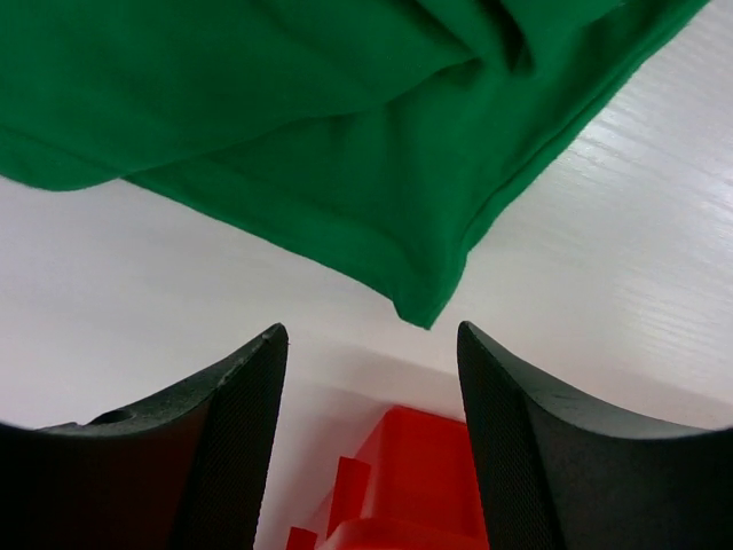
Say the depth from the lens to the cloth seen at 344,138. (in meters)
That's 0.142 meters.
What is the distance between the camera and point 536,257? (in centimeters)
The depth is 17.0 centimeters.
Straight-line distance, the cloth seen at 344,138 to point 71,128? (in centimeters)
Just about 9.1 centimeters.
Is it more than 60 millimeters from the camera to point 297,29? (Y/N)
Y.
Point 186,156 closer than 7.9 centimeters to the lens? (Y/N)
N.
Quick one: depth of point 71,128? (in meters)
It's 0.147 meters away.
